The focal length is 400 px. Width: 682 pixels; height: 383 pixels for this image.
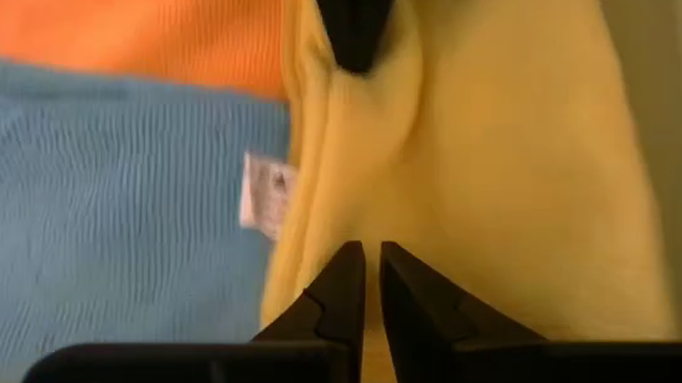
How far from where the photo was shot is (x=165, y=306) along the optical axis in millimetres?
125

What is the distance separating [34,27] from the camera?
148 millimetres

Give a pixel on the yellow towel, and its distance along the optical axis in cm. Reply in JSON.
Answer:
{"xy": [494, 151], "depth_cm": 11.7}

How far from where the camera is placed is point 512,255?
11.2 centimetres

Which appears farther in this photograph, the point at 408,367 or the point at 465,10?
the point at 465,10

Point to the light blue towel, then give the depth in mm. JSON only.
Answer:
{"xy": [86, 201], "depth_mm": 129}

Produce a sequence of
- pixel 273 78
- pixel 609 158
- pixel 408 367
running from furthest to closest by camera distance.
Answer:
1. pixel 273 78
2. pixel 609 158
3. pixel 408 367

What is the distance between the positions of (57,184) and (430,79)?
4.99 inches

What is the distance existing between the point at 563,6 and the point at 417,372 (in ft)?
0.363

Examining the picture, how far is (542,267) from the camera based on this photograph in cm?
10.9

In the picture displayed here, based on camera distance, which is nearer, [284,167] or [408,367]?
[408,367]

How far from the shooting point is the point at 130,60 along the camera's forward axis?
136mm

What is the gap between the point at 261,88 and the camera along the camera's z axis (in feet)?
0.431

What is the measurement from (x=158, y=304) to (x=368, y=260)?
6.9 cm

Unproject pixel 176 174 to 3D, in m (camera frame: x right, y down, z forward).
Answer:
(-0.052, -0.006, 0.127)

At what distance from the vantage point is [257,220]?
0.405 feet

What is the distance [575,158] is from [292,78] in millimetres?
85

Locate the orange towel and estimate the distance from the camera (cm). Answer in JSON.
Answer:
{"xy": [123, 16], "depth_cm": 13.8}

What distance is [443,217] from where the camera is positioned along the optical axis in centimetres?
11.8

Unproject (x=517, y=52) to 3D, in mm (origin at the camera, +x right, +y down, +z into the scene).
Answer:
(52, -41, 119)
